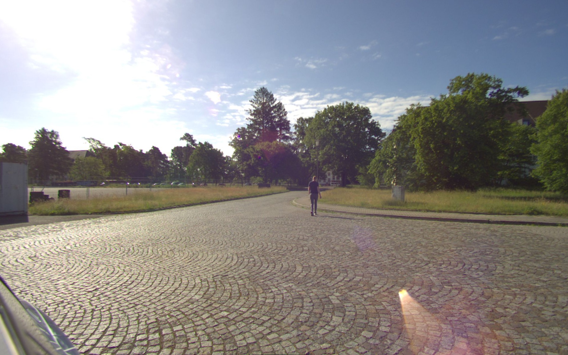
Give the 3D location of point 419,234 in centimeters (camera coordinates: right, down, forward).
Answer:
(412, 164, 866)

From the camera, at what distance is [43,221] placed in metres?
12.9

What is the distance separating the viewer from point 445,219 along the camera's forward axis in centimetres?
1225

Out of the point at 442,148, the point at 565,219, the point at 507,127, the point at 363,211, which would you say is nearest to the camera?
the point at 565,219

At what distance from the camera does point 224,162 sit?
7446 centimetres

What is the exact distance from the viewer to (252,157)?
231 ft

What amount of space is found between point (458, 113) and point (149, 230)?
3293cm

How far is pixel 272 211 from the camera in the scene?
17.0 meters

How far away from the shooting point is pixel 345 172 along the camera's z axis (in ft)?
200

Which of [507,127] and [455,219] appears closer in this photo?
[455,219]

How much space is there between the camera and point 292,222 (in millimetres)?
11636

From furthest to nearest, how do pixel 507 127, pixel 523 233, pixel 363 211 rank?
1. pixel 507 127
2. pixel 363 211
3. pixel 523 233

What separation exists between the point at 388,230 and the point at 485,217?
5427mm

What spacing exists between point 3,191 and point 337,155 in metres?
48.6

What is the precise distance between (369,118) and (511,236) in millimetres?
56287

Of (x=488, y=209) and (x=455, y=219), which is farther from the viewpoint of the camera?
(x=488, y=209)

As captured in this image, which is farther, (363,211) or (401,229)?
(363,211)

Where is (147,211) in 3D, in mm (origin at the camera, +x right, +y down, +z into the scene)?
(-7789, 1992, 17451)

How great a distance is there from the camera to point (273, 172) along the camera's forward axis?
67.1m

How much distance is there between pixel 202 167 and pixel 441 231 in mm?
72492

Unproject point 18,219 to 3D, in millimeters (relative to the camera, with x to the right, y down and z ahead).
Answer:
(-11802, 1891, 13339)

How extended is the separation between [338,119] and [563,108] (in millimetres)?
33832

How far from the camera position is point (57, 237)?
8.79m
